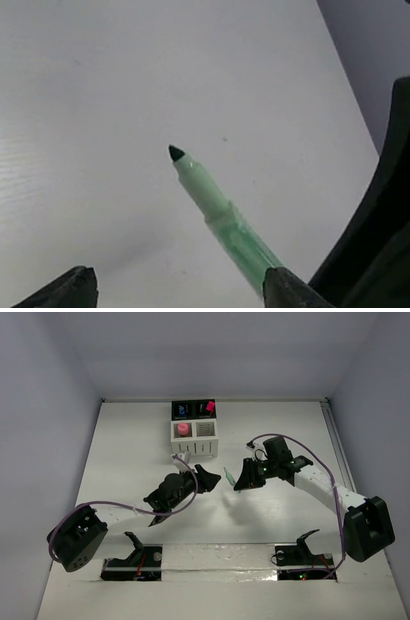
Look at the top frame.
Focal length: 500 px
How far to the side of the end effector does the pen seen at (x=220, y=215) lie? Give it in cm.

Around 1.4 cm right.

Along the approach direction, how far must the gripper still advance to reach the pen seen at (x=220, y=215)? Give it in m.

Roughly 0.039 m.

